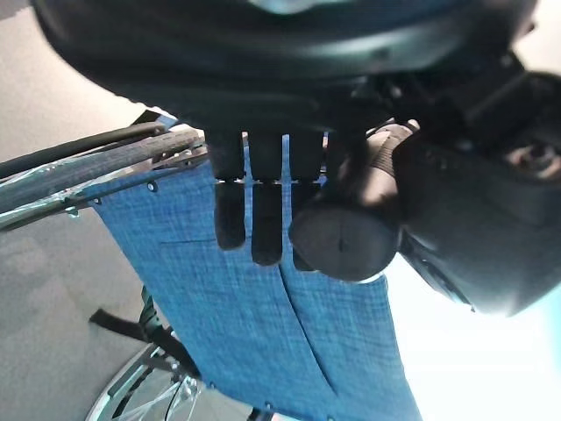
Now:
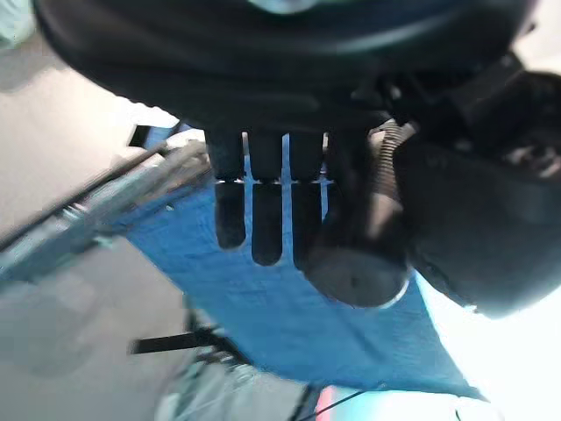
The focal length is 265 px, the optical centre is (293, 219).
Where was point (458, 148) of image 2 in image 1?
on the gripper
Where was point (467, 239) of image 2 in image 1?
on the gripper
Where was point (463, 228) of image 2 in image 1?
on the gripper
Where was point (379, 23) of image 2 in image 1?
on the gripper
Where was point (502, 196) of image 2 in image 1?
on the gripper
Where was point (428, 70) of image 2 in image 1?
on the gripper
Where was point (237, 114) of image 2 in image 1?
on the gripper
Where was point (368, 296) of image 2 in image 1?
on the gripper
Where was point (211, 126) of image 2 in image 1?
on the gripper
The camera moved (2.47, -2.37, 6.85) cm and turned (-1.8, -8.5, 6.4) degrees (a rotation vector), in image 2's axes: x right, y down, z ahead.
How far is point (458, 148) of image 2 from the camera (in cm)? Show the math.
Match in image 1: it moves with the camera, so can't triangulate
Depth ≈ 5.4 cm
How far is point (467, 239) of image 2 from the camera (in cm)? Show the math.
Match in image 1: it moves with the camera, so can't triangulate
Depth ≈ 6.0 cm
